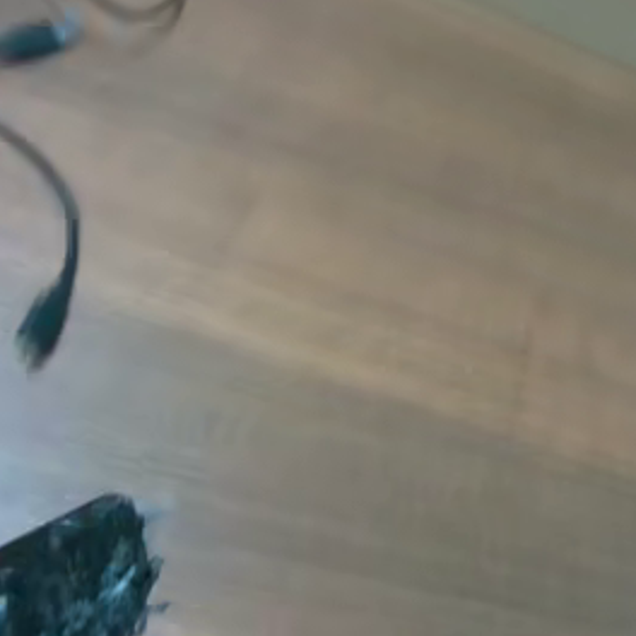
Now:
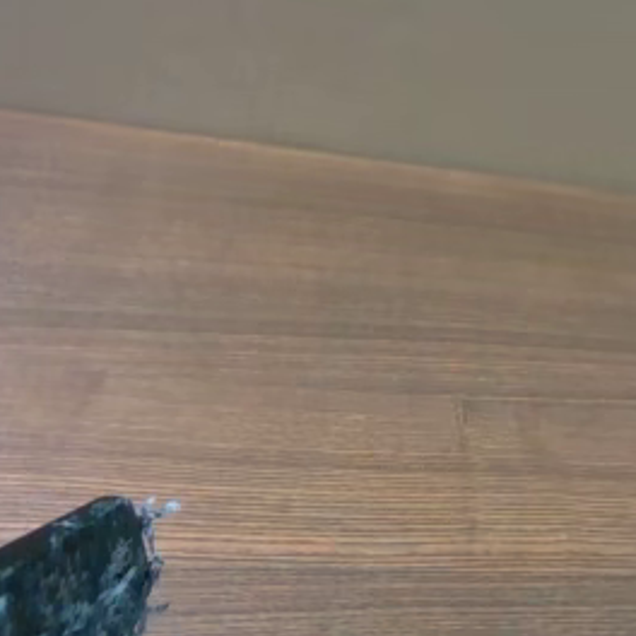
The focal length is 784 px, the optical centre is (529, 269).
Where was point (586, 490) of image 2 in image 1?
[616, 399]
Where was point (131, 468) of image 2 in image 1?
[271, 281]
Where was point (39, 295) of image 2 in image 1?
[216, 102]
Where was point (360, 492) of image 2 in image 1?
[440, 350]
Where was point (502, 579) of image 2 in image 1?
[531, 451]
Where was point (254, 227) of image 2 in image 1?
[397, 76]
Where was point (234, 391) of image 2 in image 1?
[358, 235]
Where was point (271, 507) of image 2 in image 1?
[371, 343]
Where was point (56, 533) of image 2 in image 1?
on the gripper
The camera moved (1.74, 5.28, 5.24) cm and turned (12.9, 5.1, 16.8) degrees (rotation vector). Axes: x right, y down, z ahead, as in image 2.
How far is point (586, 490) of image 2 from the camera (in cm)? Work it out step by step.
Same point in image 1: (616, 399)
Lens distortion: small
With the camera's turn undone = (616, 399) rotated by (-12.9, -5.1, -16.8) degrees = (612, 563)
Shift in y = 563 - 490 = 73 px
Pixels from centre = 563 - 269 = 294 px
Depth = (focal length * move down - pixels from centre * move ahead) / shift = (784 * 5.28 - 294 * 5.24) / 73 = (4139.52 - 1540.56) / 73 = 2598.96 / 73 = 35.6 cm
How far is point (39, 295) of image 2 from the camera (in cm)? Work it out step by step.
Same point in image 1: (216, 102)
Lens distortion: small
With the camera's turn undone = (216, 102) rotated by (-12.9, -5.1, -16.8) degrees = (125, 386)
Shift in y = 386 - 295 = 91 px
Pixels from centre = 386 - 269 = 117 px
Depth = (focal length * move down - pixels from centre * move ahead) / shift = (784 * 5.28 - 117 * 5.24) / 91 = (4139.52 - 613.08) / 91 = 3526.44 / 91 = 38.8 cm
